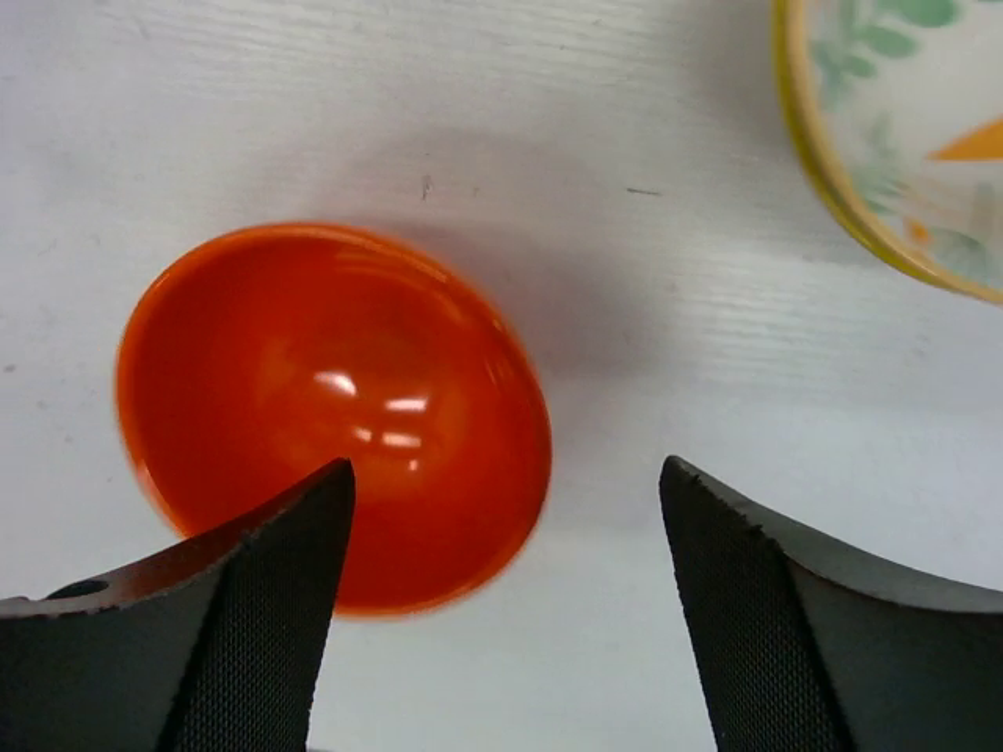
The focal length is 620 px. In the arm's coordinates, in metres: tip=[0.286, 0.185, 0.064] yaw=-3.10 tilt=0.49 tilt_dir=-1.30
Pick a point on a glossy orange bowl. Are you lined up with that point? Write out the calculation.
Glossy orange bowl: at (290, 348)
Where the gripper would land: (512, 444)
Error right in the picture ≈ -0.063 m
Error up in the picture ≈ 0.018 m
Picture right, in the arm's axes = (cos(yaw), sin(yaw)) = (cos(-3.10), sin(-3.10)) = (-0.999, -0.042)
Picture up, in the arm's axes = (-sin(yaw), cos(yaw)) = (0.042, -0.999)
Move = error right × picture right + error up × picture up = -0.063 × (-0.999, -0.042) + 0.018 × (0.042, -0.999) = (0.064, -0.015) m
Goal = tip + move = (0.286, 0.185) + (0.064, -0.015) = (0.350, 0.170) m
Distance to move = √(0.064² + (-0.015)²) = 0.066 m
Lined up (within 0.02 m)? 0.066 ≥ 0.02, so no
